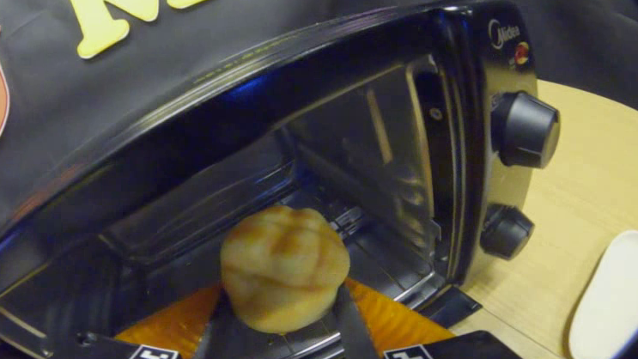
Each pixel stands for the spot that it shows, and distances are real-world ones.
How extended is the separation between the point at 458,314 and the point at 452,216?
9.1cm

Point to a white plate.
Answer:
(620, 295)

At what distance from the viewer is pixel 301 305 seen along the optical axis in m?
0.119

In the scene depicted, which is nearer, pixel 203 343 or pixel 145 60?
pixel 203 343

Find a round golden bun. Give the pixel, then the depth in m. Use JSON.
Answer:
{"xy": [285, 274], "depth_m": 0.122}

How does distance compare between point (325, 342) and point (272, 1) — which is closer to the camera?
point (325, 342)

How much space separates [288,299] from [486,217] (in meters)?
0.114

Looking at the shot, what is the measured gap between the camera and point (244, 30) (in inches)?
17.90

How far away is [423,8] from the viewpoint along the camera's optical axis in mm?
72

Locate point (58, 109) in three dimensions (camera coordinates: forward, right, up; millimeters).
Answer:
(325, -484, 154)

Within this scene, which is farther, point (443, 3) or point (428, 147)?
point (428, 147)

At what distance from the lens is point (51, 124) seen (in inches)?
12.68

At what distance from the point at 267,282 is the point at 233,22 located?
0.535 metres

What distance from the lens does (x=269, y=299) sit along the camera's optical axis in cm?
11.8

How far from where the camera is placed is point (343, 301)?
0.123m

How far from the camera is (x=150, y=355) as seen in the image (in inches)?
2.23

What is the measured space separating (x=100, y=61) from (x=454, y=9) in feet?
1.856

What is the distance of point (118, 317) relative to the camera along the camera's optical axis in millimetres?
153

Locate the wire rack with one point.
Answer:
[281,351]

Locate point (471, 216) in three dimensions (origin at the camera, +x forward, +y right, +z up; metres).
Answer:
(0.124, 0.079, -0.021)
